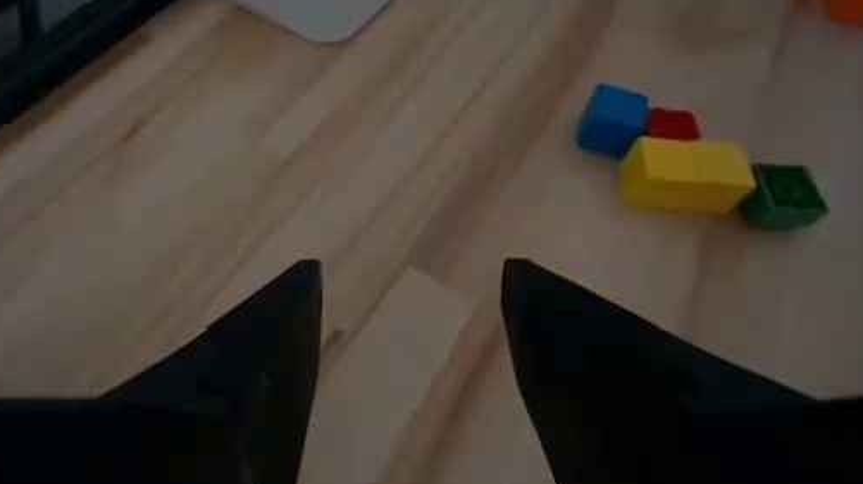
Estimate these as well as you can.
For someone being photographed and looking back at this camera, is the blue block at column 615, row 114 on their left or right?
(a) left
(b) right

a

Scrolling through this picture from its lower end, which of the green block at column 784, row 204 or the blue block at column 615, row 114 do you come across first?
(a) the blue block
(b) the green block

b

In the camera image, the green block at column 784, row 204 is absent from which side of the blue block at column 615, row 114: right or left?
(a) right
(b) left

b

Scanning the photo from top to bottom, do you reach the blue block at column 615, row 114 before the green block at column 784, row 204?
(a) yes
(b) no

a

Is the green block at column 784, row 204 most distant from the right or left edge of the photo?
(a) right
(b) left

b

